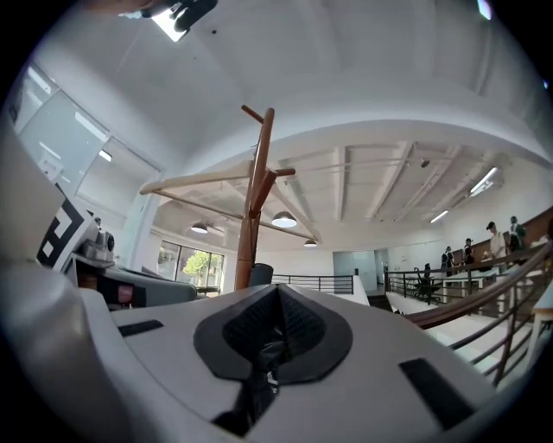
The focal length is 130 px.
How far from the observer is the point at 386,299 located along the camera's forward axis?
380.9 centimetres

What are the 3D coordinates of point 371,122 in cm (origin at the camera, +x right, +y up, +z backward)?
(68.9, 72.1, -69.6)

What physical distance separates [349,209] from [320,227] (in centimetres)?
167.6

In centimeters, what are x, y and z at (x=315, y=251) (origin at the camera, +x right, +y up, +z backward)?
(184.8, -149.3, -614.9)

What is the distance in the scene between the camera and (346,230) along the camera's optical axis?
543.8 cm

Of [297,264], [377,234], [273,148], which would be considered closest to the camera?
[273,148]

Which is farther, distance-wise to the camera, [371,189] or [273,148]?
[371,189]

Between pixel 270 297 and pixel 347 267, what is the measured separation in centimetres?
650.8

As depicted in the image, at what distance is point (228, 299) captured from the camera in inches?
2.96

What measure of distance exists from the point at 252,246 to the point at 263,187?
101 millimetres

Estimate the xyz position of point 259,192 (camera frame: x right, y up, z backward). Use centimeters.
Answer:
(-3.0, 4.6, -20.6)

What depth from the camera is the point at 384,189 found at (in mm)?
3210

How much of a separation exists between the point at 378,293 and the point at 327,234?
11.730ft

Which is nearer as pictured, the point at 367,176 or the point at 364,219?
the point at 367,176

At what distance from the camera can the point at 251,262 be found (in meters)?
0.212

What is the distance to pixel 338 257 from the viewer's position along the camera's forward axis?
18.696ft

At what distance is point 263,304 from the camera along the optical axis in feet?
0.284

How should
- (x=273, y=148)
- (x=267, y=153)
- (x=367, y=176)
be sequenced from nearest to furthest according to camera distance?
(x=267, y=153) < (x=273, y=148) < (x=367, y=176)

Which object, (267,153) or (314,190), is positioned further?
(314,190)

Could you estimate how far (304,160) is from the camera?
2.922 meters

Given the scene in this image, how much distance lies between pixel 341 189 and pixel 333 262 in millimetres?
3531

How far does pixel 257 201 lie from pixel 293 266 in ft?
21.456

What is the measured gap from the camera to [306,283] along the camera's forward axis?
228.02 inches
